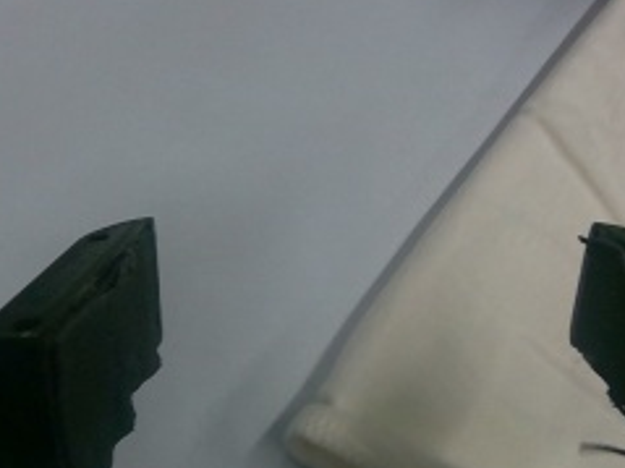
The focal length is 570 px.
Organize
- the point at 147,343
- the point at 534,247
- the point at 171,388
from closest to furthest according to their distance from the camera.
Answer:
the point at 147,343
the point at 171,388
the point at 534,247

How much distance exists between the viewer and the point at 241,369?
5.14 inches

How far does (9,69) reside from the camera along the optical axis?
16.8cm

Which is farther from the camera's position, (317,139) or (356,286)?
(317,139)

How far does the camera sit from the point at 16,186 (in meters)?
0.147

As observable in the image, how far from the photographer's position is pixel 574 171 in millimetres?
177

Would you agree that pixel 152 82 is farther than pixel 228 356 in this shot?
Yes

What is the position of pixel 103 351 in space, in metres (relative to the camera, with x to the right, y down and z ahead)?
(-0.028, 0.016, 0.077)

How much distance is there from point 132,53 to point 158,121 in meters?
0.029

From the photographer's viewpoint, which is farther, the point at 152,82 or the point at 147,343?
the point at 152,82

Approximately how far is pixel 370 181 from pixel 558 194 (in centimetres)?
5.9

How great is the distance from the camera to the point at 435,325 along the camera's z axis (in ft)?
0.467

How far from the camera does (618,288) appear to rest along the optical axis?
0.084 meters

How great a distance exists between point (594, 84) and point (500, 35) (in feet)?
0.124

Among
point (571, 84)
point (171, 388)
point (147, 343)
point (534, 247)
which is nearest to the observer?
point (147, 343)

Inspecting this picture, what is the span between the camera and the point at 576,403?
5.40 inches

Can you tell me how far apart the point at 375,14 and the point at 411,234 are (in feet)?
0.303

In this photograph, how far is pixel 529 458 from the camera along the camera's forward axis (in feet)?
0.422

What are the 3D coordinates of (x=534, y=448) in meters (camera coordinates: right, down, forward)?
(0.051, 0.050, 0.130)

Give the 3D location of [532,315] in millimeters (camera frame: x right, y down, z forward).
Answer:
(58, 21, 148)

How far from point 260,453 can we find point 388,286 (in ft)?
0.170

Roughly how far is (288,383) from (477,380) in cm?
4.6

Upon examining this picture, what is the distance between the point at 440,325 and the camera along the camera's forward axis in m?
0.143
